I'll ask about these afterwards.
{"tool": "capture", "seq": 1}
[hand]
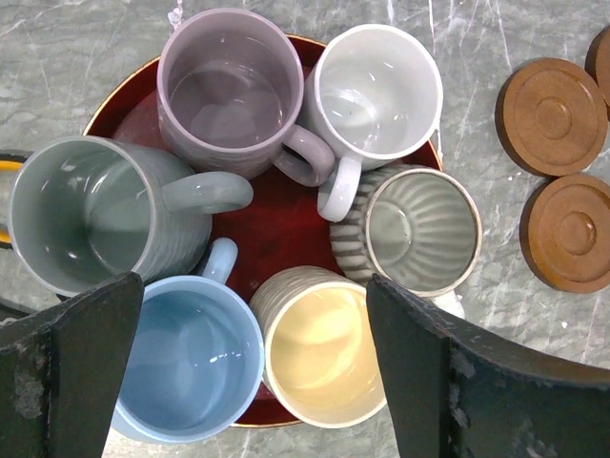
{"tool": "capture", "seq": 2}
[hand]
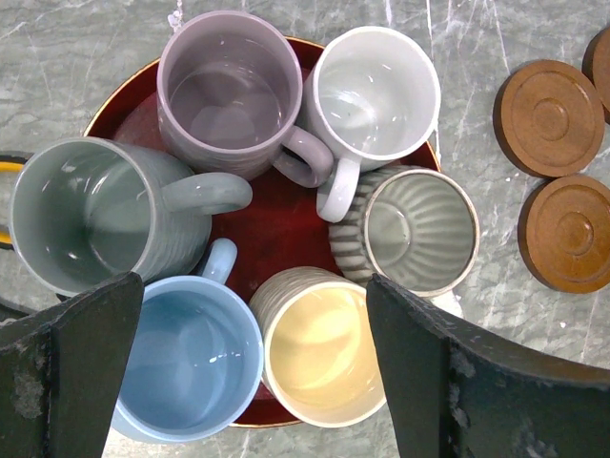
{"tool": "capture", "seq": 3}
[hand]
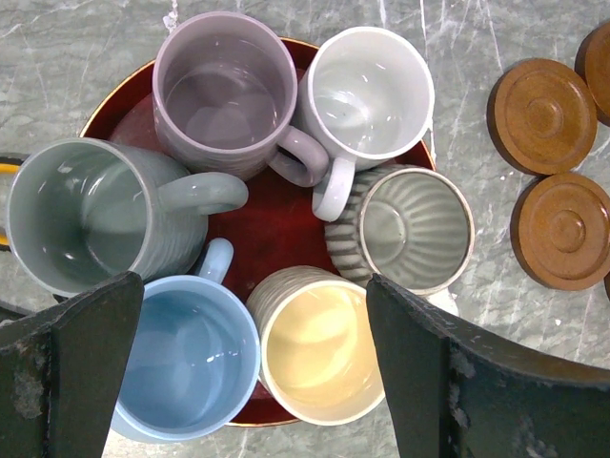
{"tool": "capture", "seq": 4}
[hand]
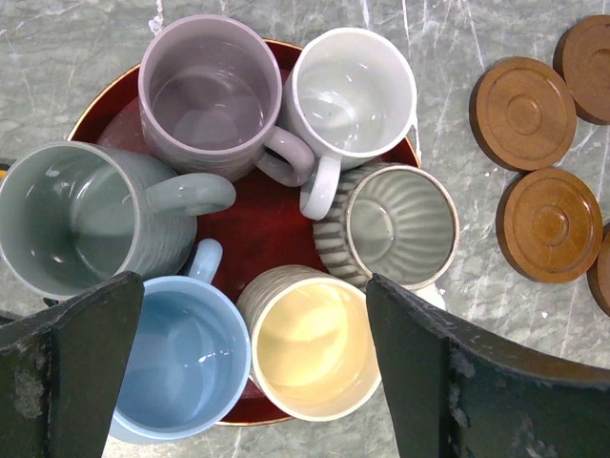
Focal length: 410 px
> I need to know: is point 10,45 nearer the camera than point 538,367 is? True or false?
false
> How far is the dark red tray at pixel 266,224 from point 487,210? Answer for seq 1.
20.4 cm
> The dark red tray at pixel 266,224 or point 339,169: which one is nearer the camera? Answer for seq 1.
point 339,169
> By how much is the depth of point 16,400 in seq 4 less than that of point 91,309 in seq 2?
3.2 cm
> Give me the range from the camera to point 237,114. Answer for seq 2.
33.7 cm
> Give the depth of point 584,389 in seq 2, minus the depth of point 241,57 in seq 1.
-25.4 cm
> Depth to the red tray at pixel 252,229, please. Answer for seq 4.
34.0 cm
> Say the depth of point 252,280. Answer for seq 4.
33.6 cm
